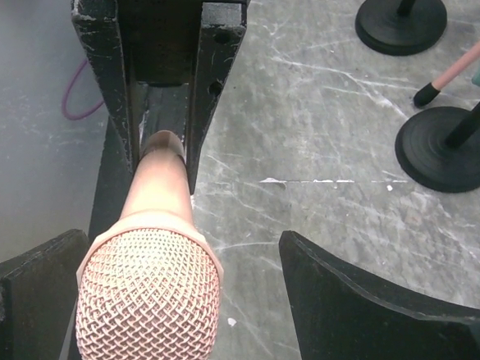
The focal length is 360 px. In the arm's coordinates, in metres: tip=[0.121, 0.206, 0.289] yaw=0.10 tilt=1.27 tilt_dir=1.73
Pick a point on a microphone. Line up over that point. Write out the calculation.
Microphone: at (150, 272)
Spot straight below the gripper: (180, 239)
Error right in the image ≈ 0.002 m
Error up in the image ≈ -0.022 m
Image right, in the arm's axes = (cos(yaw), sin(yaw)) = (cos(0.10), sin(0.10)) = (0.995, 0.100)
Image up, in the arm's axes = (-sin(yaw), cos(yaw)) = (-0.100, 0.995)
Move = error right * image right + error up * image up = 0.002 * (0.995, 0.100) + (-0.022) * (-0.100, 0.995) = (0.004, -0.022) m
New position = tip + move = (0.121, 0.206) + (0.004, -0.022) = (0.125, 0.184) m
Distance to move = sqrt(0.004^2 + (-0.022)^2) = 0.022 m
Lined up before the move (within 0.02 m)? 0.022 >= 0.02, so no
